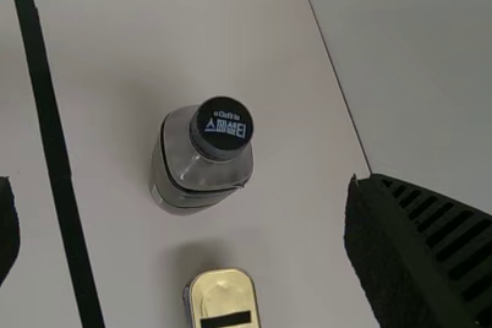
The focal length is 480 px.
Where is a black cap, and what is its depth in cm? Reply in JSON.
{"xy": [222, 123], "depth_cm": 31.0}
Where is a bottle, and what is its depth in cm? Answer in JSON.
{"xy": [203, 156], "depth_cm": 31.7}
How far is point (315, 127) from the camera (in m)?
0.518
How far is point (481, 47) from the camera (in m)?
0.372
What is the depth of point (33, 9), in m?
0.479
